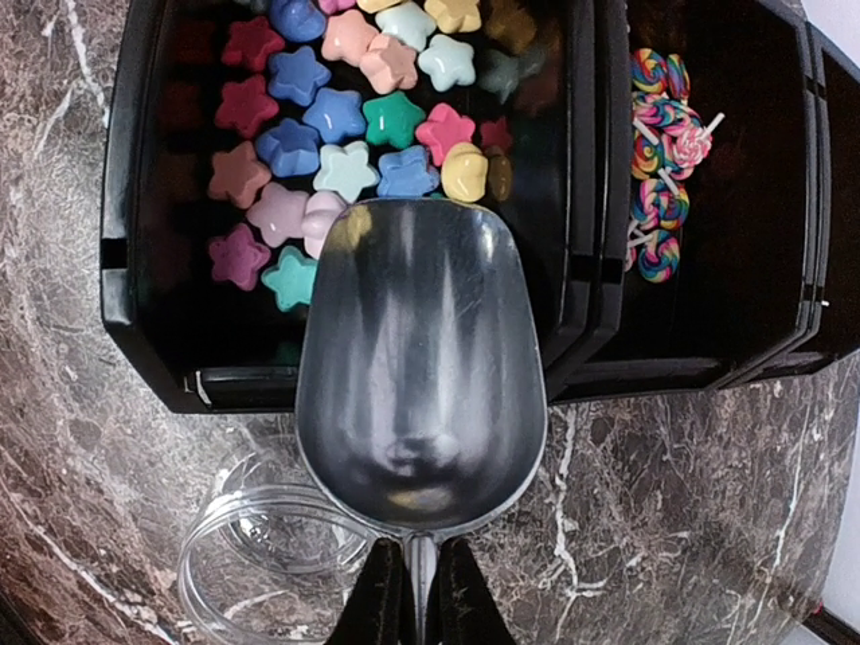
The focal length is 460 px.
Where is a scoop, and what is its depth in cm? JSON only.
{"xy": [422, 399], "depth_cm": 10.9}
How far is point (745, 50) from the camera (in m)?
0.146
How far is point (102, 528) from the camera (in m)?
0.177
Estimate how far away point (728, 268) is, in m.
0.181
